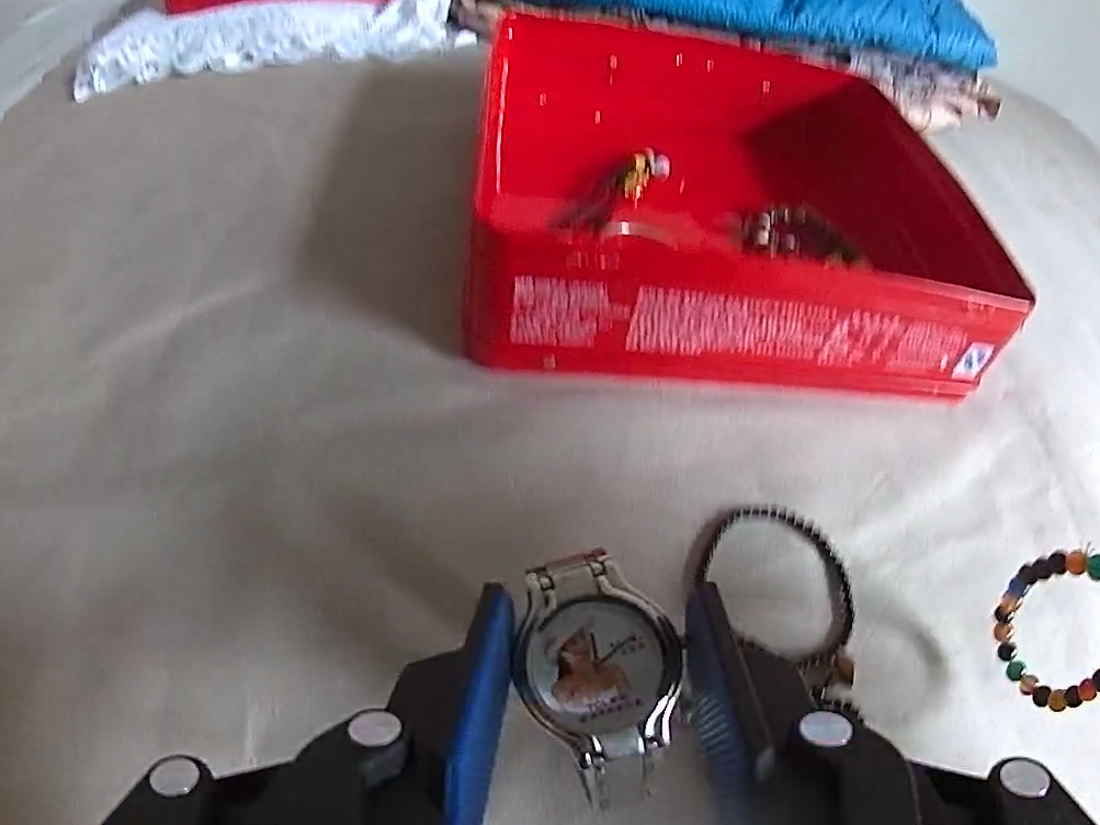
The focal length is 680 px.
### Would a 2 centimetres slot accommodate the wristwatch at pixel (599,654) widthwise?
no

